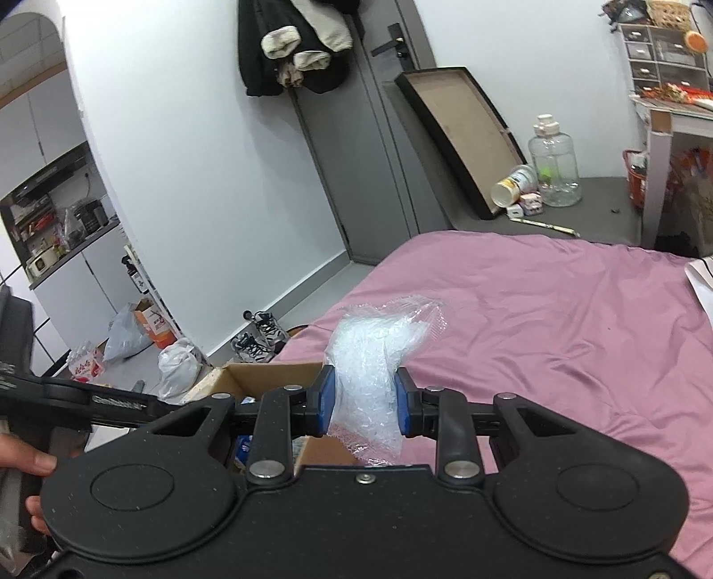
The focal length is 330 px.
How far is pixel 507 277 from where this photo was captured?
475mm

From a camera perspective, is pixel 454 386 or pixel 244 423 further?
pixel 454 386

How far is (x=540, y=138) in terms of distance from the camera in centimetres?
66.2

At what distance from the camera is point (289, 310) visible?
157.9 cm

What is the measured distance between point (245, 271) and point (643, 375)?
56.85 inches

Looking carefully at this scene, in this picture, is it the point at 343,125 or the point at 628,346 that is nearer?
the point at 628,346

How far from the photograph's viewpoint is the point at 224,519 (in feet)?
0.135

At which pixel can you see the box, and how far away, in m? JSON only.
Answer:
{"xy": [267, 369], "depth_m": 0.347}

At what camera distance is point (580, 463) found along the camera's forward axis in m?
0.050

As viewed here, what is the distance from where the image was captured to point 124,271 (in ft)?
6.311

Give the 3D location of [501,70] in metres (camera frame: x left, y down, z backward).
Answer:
(-0.415, -0.678, -0.781)

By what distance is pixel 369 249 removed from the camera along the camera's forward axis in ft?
5.588

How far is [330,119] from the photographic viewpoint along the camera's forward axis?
1334mm

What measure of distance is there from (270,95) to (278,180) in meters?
0.408

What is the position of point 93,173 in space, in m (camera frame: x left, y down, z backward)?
(2.234, -0.989, -1.913)

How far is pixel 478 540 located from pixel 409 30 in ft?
4.087

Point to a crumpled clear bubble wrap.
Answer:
[369, 352]

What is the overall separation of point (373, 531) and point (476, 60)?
113.5 cm

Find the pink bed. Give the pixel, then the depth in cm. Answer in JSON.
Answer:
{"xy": [558, 312], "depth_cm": 37.7}
